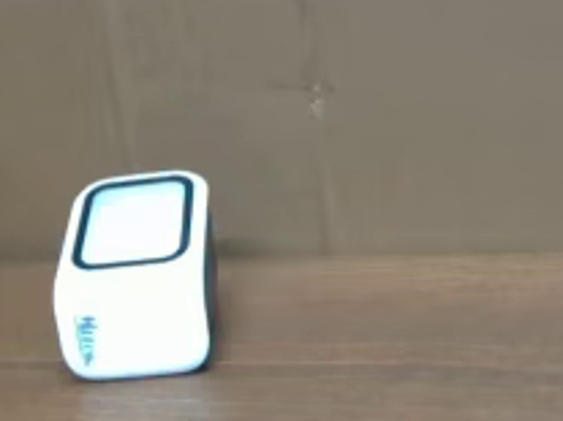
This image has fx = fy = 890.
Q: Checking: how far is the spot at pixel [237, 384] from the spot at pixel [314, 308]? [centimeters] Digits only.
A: 9.9
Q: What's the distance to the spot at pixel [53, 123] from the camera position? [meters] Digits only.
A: 0.683
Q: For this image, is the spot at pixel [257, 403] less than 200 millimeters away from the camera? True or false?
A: False
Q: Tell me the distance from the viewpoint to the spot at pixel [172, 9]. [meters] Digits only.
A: 0.622
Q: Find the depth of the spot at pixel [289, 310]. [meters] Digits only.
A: 0.576
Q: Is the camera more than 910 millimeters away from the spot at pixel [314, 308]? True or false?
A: False
